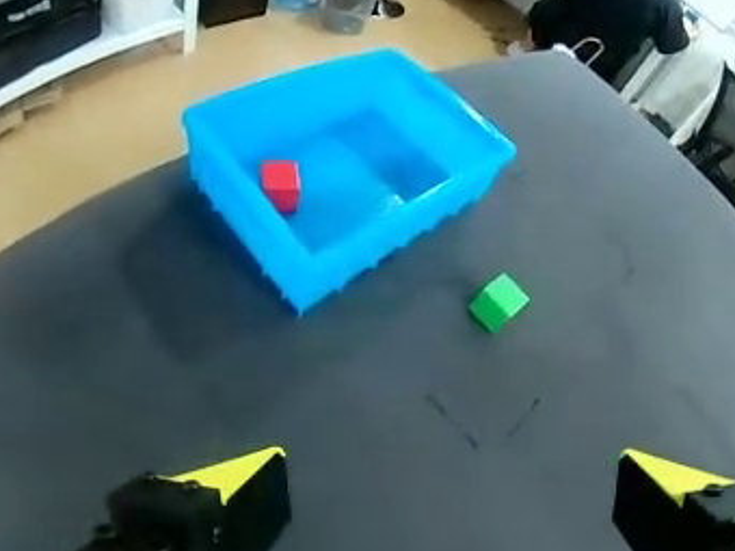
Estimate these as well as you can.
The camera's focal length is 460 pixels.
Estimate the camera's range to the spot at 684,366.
Looking through the camera, the spot at 684,366 is about 37.4 cm away.
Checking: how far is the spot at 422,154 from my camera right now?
The camera sees the spot at 422,154 at a depth of 43.5 cm.
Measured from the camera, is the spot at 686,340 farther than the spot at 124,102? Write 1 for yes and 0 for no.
0
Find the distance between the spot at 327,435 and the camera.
The camera is separated from the spot at 327,435 by 27.3 cm.
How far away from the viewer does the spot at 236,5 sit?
Looking through the camera, the spot at 236,5 is about 169.1 cm away.
